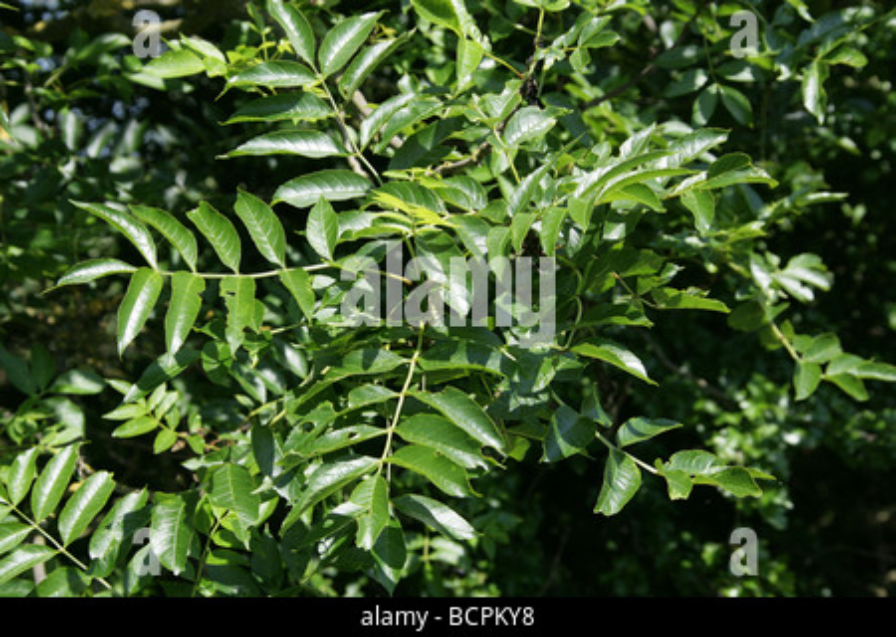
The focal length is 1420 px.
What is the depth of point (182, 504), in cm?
89.1
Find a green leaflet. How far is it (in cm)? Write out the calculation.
Position in the image: (291, 146)
Opposite edges: (225, 156), (343, 146)
Apparent span = √((343 − 225)² + (156 − 146)²) = 118 px
Physical span ≈ 7.2 cm
Distance from the camera = focal length × physical span ÷ apparent span = 1420 × 7.2 ÷ 118 = 86.6 cm
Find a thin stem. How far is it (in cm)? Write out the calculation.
Position in the image: (401, 405)
Opposite edges: (379, 472), (423, 325)
Apparent span = √((423 − 379)² + (472 − 325)²) = 153 px
Physical span ≈ 8.6 cm
Distance from the camera = focal length × physical span ÷ apparent span = 1420 × 8.6 ÷ 153 = 79.8 cm
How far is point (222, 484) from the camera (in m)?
0.852
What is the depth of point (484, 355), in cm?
79.9
